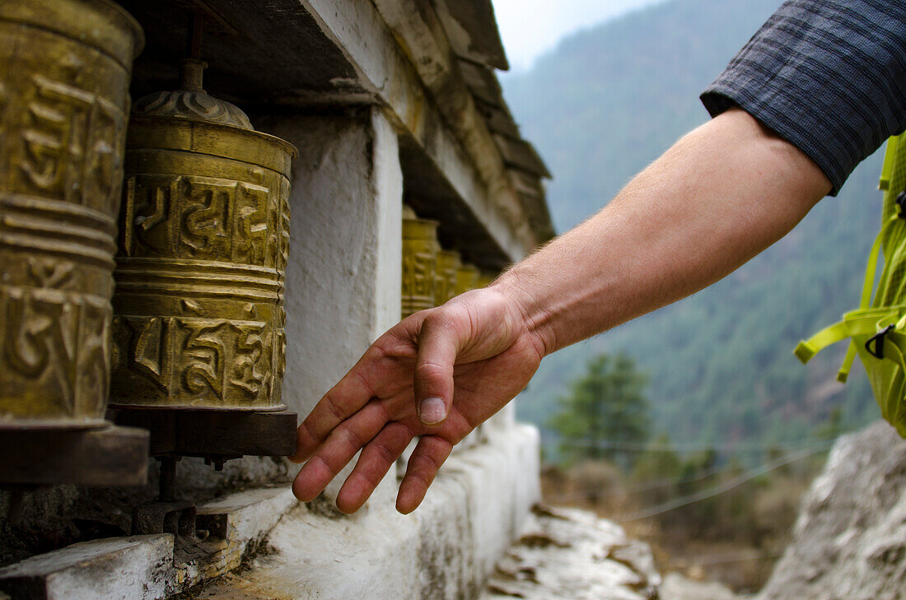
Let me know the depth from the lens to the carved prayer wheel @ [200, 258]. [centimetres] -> In this image, the depth of the carved prayer wheel @ [200, 258] is roughly 77.5 centimeters.
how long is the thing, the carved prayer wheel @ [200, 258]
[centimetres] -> The true length of the carved prayer wheel @ [200, 258], not its pixel size, is 24.0 centimeters.
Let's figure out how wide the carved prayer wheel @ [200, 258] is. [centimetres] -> The estimated width of the carved prayer wheel @ [200, 258] is 11.5 centimeters.
